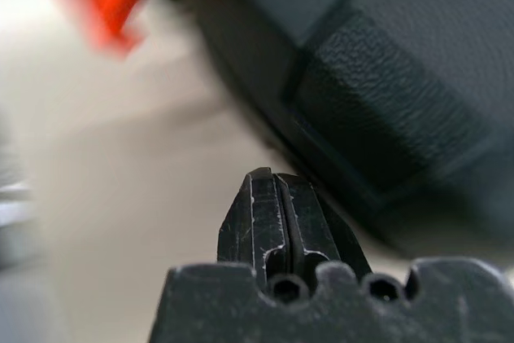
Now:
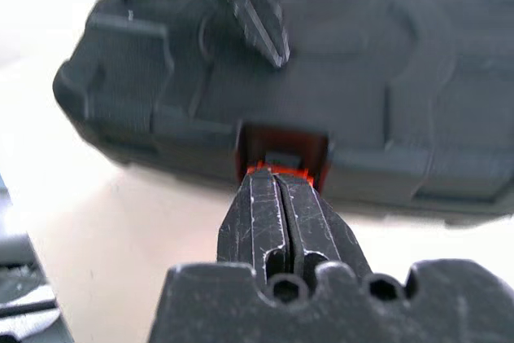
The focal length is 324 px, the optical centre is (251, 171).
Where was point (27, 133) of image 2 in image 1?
out of view
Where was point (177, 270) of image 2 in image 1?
on the gripper
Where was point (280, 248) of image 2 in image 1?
on the gripper
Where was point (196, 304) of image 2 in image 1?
on the gripper
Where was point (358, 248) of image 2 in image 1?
on the gripper
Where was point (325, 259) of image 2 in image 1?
on the gripper
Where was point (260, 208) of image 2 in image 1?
on the gripper
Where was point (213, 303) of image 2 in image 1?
on the gripper
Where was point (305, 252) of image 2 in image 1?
on the gripper
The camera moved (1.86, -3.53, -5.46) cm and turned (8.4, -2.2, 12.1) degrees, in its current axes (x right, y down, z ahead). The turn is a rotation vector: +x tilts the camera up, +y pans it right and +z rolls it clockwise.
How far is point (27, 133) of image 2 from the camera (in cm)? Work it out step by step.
In image 1: out of view, so can't triangulate
Estimated depth ~ 21.2 cm
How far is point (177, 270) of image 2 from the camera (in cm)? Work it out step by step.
In image 1: it moves with the camera, so can't triangulate
Estimated depth ~ 5.1 cm
